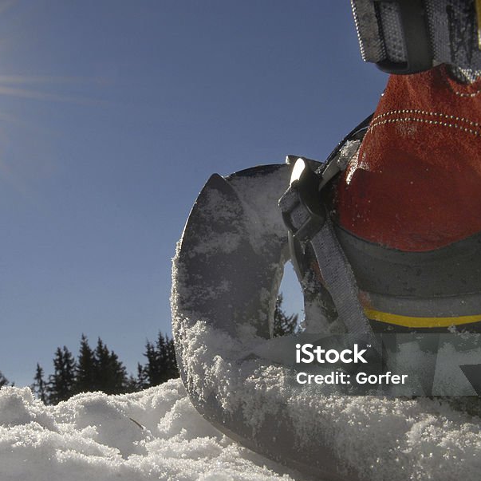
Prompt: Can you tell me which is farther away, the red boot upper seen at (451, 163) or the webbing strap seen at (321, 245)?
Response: webbing strap

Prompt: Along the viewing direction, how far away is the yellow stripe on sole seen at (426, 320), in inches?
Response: 10.8

